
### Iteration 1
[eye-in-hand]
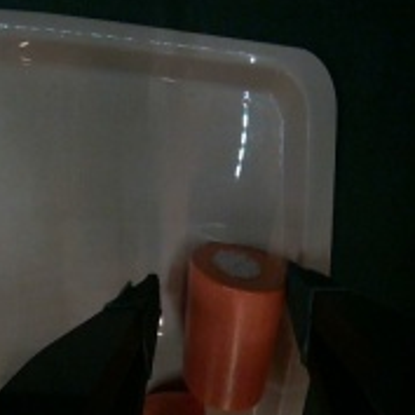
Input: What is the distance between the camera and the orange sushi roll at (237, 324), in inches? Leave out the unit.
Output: 5.1
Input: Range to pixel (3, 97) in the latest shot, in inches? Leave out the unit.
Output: 5.2

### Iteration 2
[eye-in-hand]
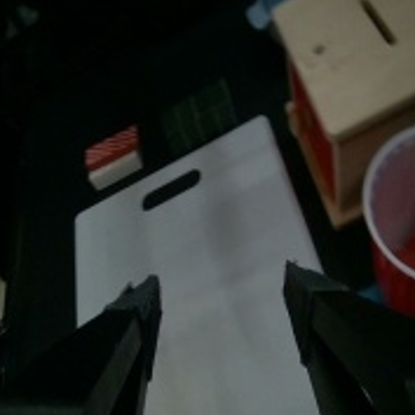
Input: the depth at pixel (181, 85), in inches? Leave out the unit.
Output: 23.2
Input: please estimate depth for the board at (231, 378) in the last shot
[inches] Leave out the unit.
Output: 13.3
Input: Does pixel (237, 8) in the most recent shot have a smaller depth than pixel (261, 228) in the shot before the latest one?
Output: no

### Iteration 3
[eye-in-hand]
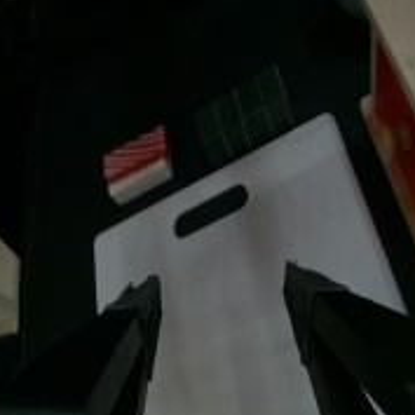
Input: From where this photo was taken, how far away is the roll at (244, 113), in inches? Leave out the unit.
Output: 14.9
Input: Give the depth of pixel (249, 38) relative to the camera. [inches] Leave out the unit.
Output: 18.7
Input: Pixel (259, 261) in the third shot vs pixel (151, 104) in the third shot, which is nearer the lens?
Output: pixel (259, 261) in the third shot
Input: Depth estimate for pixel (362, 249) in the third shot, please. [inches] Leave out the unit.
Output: 12.4

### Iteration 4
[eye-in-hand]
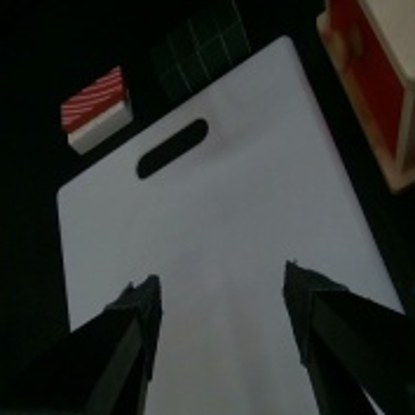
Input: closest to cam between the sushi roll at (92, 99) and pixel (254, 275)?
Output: pixel (254, 275)
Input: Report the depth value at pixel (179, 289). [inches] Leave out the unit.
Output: 12.9
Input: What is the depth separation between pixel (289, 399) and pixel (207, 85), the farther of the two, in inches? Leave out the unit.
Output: 5.4
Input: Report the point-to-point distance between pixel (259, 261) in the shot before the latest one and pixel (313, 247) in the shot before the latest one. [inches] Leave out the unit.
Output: 2.0
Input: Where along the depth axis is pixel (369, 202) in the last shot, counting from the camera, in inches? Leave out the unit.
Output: 11.6
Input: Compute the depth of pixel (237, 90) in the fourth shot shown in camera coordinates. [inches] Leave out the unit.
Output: 14.9
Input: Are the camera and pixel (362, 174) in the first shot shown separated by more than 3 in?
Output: yes
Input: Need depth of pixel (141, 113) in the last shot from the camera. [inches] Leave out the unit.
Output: 16.5
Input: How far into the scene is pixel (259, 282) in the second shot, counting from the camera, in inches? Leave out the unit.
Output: 14.9
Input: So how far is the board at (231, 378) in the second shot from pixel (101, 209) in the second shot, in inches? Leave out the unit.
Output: 10.5
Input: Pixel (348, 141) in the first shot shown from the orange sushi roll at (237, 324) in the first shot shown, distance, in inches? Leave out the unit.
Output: 2.7
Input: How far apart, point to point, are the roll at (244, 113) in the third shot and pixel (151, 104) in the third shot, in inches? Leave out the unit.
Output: 6.5
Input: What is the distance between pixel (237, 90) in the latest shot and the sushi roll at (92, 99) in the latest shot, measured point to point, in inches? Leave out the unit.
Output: 6.2
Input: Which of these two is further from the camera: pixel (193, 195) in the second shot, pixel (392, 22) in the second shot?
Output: pixel (193, 195) in the second shot
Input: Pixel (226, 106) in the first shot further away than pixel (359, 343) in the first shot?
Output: yes
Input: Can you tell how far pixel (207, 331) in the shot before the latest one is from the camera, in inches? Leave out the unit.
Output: 13.3
